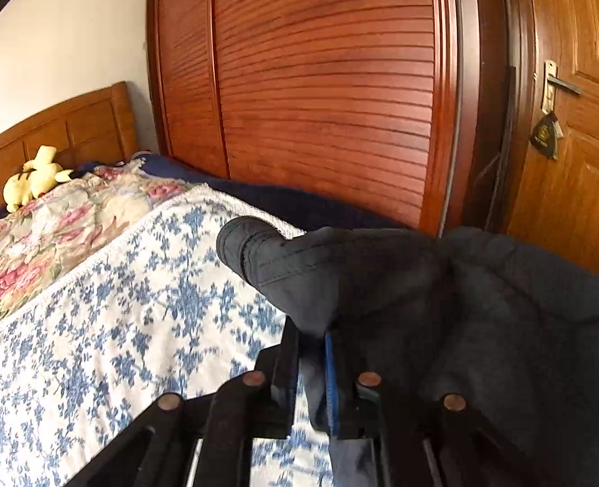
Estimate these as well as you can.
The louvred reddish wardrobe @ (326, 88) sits 46.6 centimeters from the camera.
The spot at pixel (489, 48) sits 27.3 centimeters from the camera.
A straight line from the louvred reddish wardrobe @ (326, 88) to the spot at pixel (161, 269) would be 44.4 centimeters long.
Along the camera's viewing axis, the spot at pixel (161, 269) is 43.6 centimeters out.
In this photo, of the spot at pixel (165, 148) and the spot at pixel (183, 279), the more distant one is the spot at pixel (165, 148).
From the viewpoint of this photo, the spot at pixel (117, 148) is 132.3 centimeters away.
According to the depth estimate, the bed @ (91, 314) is 36.7 centimeters from the camera.
